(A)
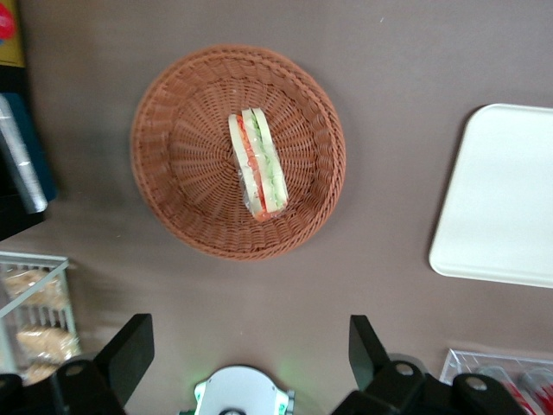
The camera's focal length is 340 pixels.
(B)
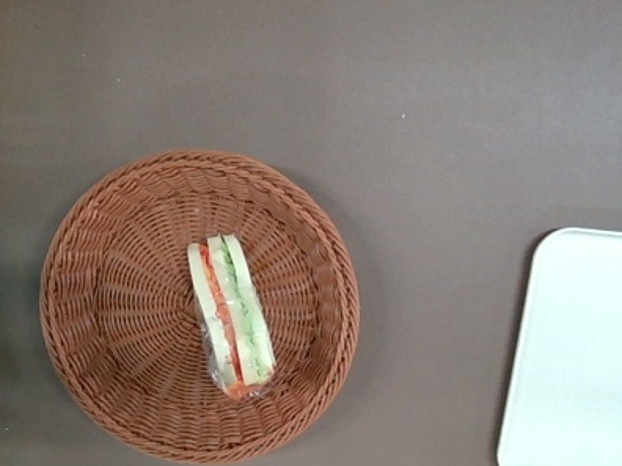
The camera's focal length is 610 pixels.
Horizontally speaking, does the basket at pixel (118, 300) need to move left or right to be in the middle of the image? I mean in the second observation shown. right
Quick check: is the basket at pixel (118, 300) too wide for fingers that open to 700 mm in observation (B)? nope
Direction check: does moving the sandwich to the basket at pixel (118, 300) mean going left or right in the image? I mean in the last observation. left
